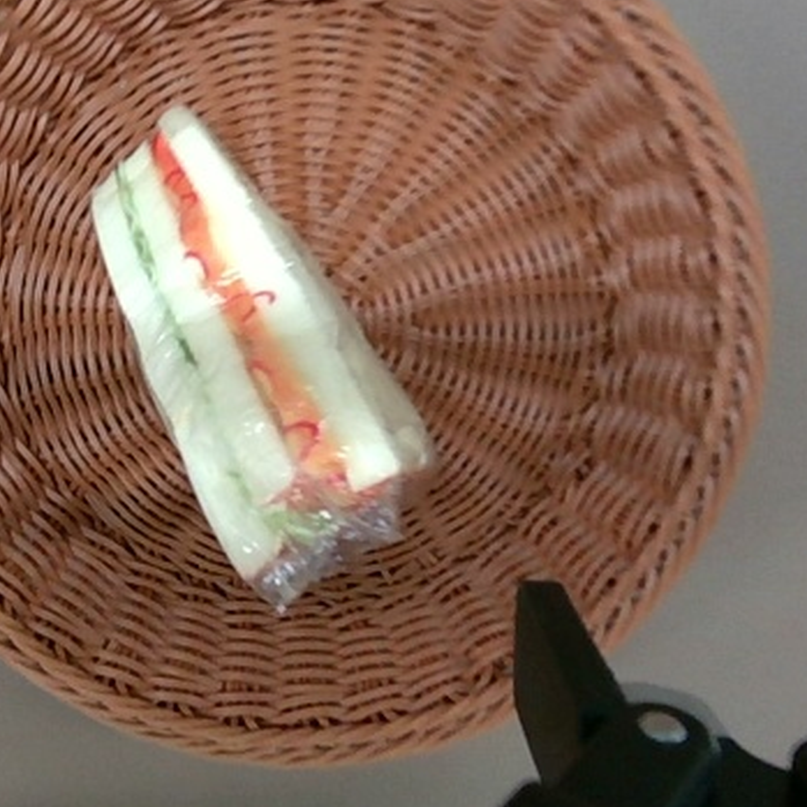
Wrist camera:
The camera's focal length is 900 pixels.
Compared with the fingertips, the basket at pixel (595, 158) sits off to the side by 10.4 centimeters to the right.
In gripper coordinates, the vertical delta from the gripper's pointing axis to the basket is 7.9 centimeters up.
